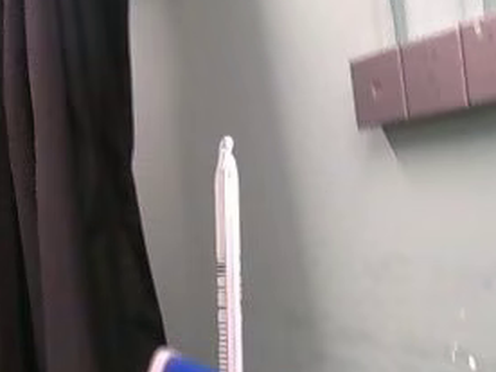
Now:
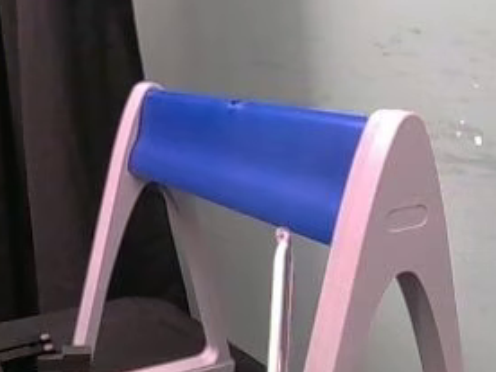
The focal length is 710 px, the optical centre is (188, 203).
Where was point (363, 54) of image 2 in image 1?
[358, 279]
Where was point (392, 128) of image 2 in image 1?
out of view
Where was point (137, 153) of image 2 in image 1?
out of view
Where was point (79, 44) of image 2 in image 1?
[96, 276]
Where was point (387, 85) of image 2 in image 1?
[382, 308]
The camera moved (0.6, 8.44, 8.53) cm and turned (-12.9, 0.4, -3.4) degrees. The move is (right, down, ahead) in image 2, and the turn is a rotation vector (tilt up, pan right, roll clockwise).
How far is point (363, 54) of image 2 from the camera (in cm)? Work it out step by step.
In image 1: (358, 279)
Lens distortion: small
With the camera's turn undone = (358, 279) rotated by (12.9, -0.4, 3.4) degrees = (353, 128)
Shift in y = 128 - 54 = 74 px
Pixels from centre = 128 - 203 = -75 px
Depth = (focal length × move down - pixels from centre × move ahead) / shift = (710 × 8.44 - (-75) × 8.53) / 74 = (5992.4 - (-639.75)) / 74 = 6632.15 / 74 = 89.6 cm
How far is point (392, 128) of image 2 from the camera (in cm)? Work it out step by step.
In image 1: out of view, so can't triangulate
Estimated depth ≈ 33.3 cm
